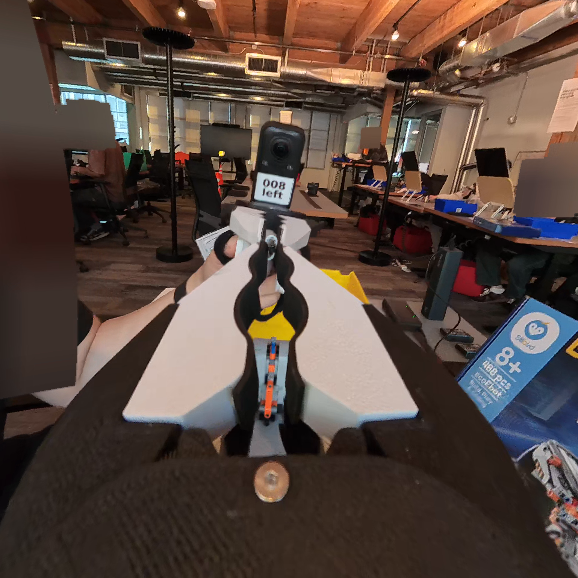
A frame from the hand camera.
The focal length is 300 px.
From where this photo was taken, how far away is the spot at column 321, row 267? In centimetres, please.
325 cm or so.

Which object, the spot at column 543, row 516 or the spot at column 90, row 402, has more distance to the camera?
The farther one is the spot at column 543, row 516.

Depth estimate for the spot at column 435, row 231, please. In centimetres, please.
360 cm, roughly.

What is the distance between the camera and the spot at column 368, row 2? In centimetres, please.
The camera is 445 cm from the spot at column 368, row 2.

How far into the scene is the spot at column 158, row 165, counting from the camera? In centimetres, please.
Roughly 442 cm from the viewpoint.

